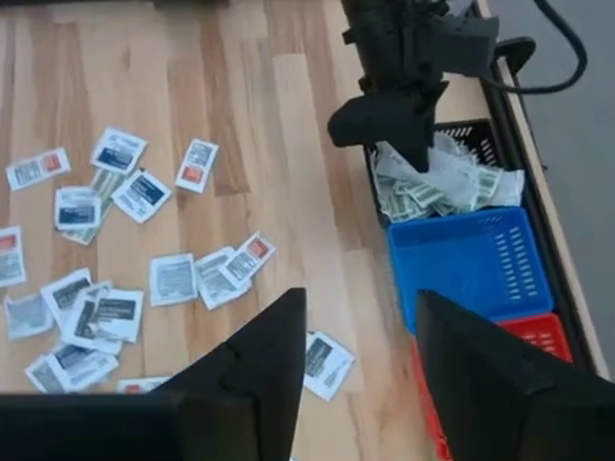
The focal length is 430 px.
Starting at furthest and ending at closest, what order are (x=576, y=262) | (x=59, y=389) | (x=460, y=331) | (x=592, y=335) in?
(x=576, y=262), (x=592, y=335), (x=59, y=389), (x=460, y=331)

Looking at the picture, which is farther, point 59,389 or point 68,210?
point 68,210

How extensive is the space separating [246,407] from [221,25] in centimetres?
59.1

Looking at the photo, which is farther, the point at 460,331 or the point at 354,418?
the point at 354,418

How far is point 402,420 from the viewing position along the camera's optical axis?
43.3 cm

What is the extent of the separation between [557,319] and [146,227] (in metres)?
0.44

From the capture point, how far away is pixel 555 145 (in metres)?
1.54

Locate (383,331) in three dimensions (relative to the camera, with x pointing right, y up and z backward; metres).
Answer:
(0.082, -0.109, -0.458)

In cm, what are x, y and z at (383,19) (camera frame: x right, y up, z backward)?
(5.9, 16.5, -33.1)

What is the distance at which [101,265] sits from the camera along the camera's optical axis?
18.08 inches

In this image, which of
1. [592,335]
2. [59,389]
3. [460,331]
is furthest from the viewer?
[592,335]

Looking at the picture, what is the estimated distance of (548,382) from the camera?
60 millimetres

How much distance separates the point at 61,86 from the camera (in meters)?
0.52

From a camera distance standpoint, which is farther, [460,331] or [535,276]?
[535,276]

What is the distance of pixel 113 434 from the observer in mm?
36

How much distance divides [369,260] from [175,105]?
298mm

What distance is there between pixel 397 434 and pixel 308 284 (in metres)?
0.18

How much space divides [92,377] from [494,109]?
0.55 meters

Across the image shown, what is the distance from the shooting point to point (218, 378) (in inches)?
2.46

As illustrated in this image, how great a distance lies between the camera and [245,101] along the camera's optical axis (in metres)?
0.53

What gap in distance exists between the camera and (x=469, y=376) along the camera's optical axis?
7.5 centimetres

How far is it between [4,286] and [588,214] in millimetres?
1652

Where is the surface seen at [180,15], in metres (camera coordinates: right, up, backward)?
(-0.165, 0.281, -0.560)
